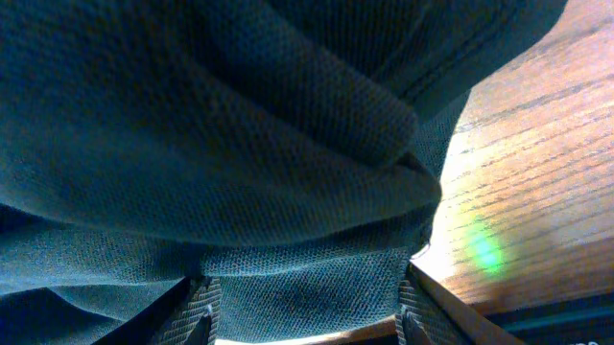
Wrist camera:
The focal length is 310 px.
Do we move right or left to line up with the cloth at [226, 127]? left
